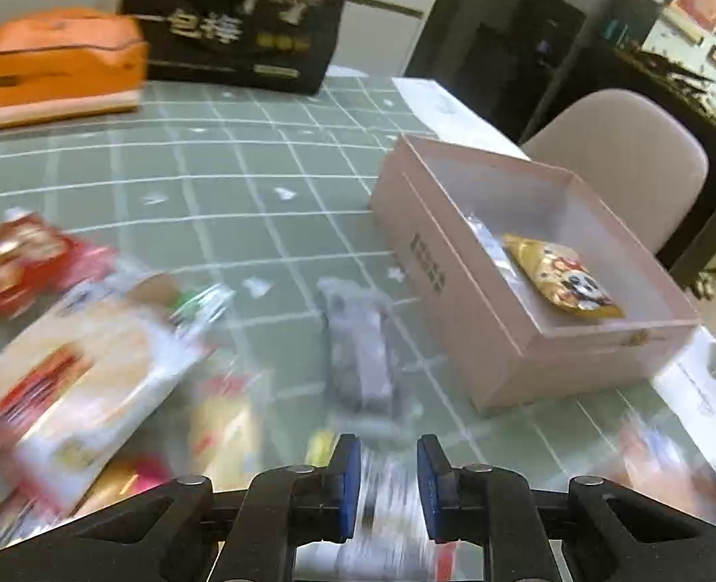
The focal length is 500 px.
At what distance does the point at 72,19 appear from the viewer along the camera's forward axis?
325mm

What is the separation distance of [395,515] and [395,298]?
144mm

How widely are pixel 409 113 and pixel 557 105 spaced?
190.0cm

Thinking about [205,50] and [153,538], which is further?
[205,50]

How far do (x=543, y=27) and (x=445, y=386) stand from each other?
7.454ft

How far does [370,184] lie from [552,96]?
2093mm

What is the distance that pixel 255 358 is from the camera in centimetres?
24.8

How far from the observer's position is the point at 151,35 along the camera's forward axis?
1.370 ft

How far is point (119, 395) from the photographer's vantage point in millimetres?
185

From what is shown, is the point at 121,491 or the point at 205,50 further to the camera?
the point at 205,50

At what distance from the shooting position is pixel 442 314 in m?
0.301

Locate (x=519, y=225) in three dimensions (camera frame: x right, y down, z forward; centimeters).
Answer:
(14.6, -6.1, 43.8)

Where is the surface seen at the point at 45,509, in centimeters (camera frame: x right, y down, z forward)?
(-11.9, 8.0, 14.9)

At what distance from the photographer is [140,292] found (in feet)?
0.792

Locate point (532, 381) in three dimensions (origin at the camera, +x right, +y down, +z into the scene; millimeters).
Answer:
(95, 49, 260)

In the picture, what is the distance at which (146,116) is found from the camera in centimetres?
38.6

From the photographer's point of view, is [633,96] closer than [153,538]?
No

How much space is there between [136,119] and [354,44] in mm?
1063

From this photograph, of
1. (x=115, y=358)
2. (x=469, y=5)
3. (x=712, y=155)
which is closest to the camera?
(x=115, y=358)

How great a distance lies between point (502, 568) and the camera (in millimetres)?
62

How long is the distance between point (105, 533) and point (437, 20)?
320.9cm

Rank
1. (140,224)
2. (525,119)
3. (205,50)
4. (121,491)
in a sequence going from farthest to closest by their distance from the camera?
(525,119), (205,50), (140,224), (121,491)

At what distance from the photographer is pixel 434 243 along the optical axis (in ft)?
1.010
